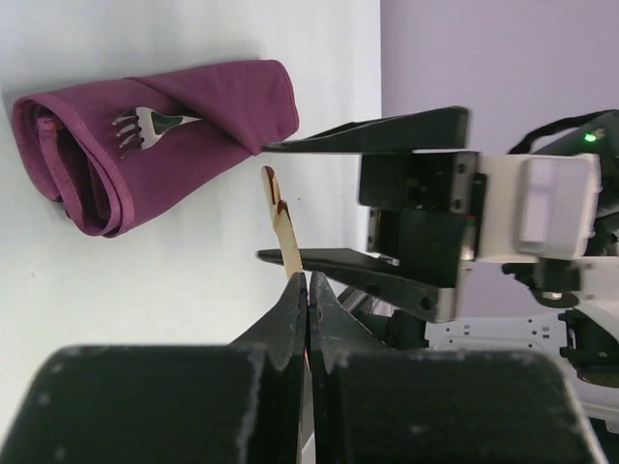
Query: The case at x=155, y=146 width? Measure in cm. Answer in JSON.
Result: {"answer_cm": 8.4}
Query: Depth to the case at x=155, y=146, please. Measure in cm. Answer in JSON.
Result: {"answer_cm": 25.4}
